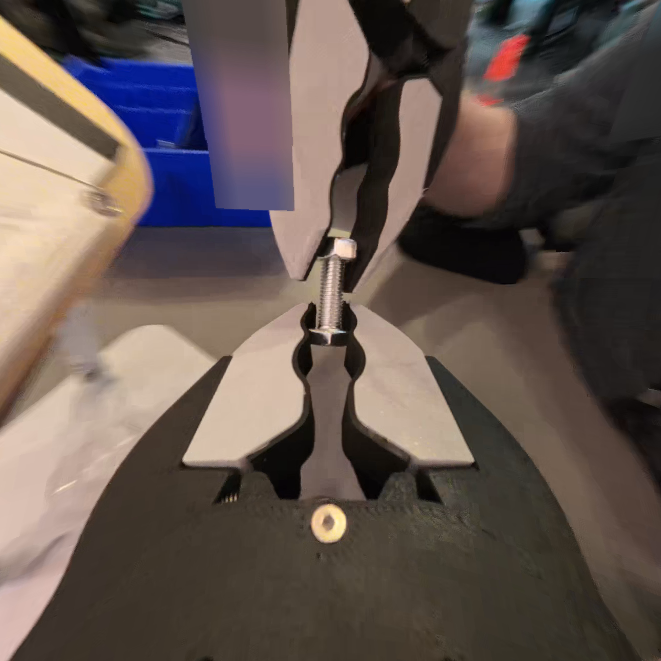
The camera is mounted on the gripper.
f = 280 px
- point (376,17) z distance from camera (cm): 10.3
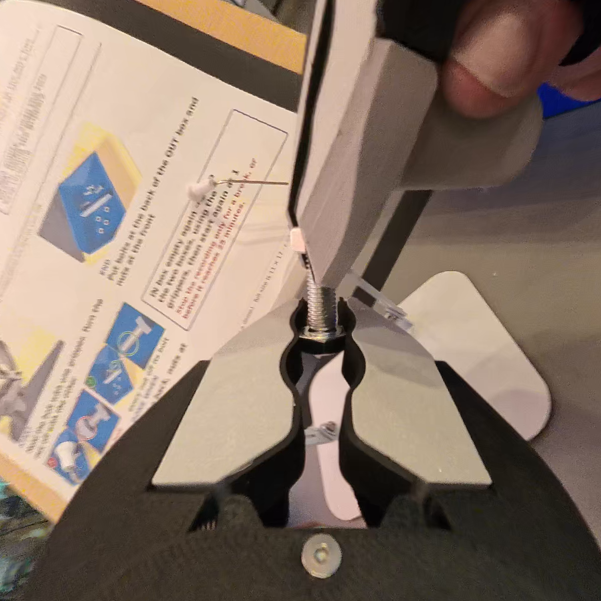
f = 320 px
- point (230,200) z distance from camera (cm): 19.6
